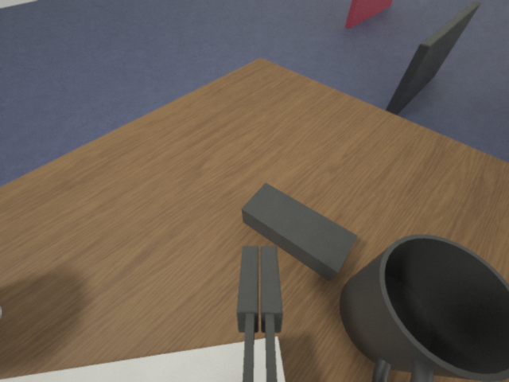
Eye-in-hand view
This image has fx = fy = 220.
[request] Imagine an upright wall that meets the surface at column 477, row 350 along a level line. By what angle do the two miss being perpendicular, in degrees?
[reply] 90°.
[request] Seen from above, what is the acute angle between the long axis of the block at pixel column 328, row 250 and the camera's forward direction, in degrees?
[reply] 52°.
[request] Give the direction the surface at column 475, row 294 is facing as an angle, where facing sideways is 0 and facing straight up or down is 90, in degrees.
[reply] 0°.
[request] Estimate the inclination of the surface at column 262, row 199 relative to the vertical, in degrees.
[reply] 90°.
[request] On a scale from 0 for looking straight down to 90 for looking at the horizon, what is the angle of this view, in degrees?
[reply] 36°.
